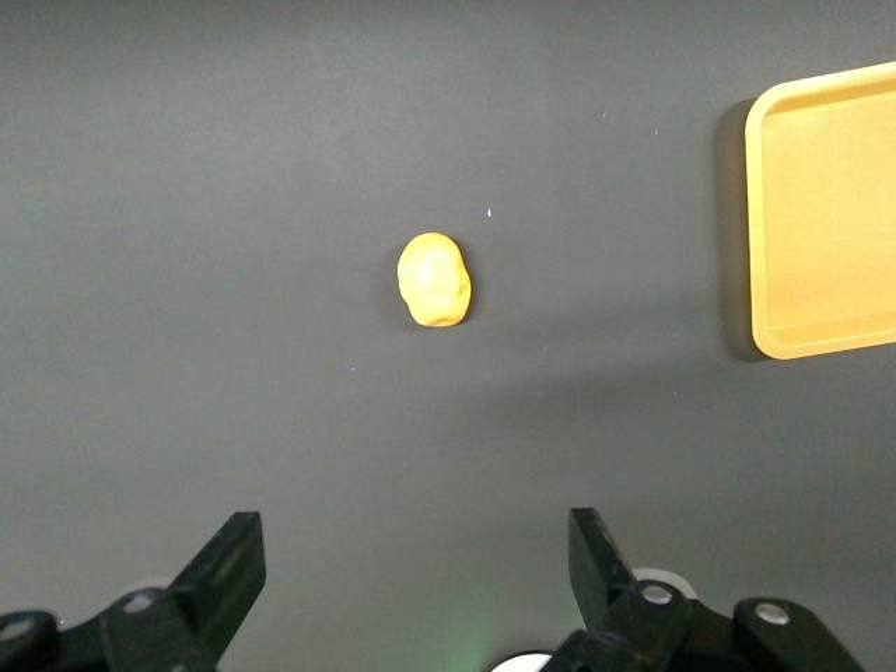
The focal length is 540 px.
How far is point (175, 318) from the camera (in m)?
0.576
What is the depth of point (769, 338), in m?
0.547
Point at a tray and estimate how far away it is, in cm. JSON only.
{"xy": [819, 132], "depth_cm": 51.6}
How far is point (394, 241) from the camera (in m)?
0.553
